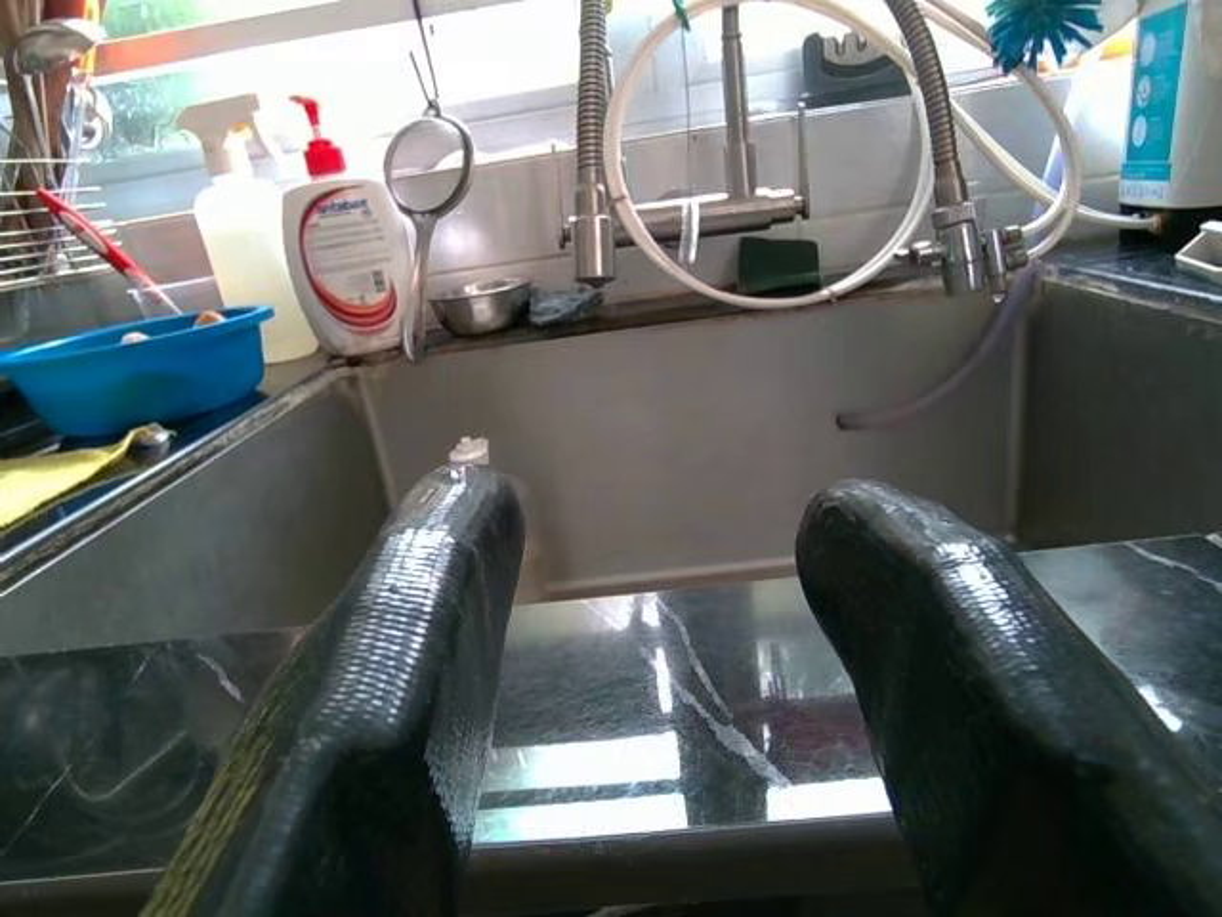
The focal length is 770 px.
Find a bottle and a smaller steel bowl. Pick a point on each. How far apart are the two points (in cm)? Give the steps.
Bottle: pixel (239, 205), depth ≈ 58.9 cm
Smaller steel bowl: pixel (485, 306), depth ≈ 59.2 cm
Difference across the image ≈ 20.6 cm
Depth difference = 59.2 − 58.9 = 0.3 cm
Distance = √(difference across the image² + depth difference²) = √(20.6² + 0.3²) = 20.6 cm
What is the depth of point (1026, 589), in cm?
6.9
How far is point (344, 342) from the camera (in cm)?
59.7
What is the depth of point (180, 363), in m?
0.454
